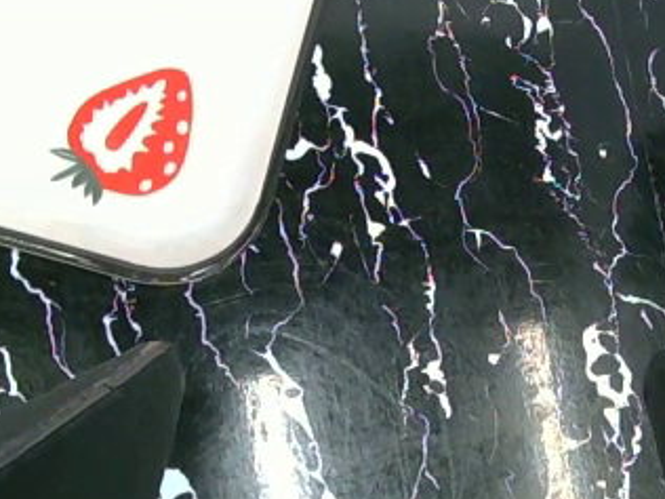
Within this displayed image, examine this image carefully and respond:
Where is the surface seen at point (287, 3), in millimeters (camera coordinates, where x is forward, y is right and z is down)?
(376, -20, -111)

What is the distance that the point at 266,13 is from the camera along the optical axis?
0.373m

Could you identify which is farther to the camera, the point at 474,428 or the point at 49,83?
the point at 474,428

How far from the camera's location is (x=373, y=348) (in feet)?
1.200

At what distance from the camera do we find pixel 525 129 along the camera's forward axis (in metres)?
0.407

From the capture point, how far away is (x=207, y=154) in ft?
1.165

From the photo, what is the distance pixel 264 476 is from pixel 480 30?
0.238m

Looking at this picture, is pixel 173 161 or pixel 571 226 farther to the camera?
pixel 571 226

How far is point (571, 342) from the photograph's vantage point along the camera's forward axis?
39.4cm

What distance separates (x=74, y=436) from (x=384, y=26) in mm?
320

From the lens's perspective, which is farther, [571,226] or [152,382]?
[571,226]

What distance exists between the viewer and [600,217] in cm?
41.1

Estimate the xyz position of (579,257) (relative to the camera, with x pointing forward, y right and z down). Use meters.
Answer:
(0.403, 0.125, 0.004)

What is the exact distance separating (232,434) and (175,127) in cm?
13.0

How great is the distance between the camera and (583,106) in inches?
16.50

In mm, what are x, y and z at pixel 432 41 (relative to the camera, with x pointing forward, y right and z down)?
(401, 49, -102)

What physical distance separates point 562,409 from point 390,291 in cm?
10.3

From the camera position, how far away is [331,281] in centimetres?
36.6

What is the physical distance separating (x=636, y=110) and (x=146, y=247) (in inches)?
10.42

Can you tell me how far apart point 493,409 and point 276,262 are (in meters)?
0.121

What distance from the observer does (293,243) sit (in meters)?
0.364

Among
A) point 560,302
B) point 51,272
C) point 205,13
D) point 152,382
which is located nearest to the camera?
point 152,382

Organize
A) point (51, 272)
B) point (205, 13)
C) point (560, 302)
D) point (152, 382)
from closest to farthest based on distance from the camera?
point (152, 382), point (51, 272), point (205, 13), point (560, 302)
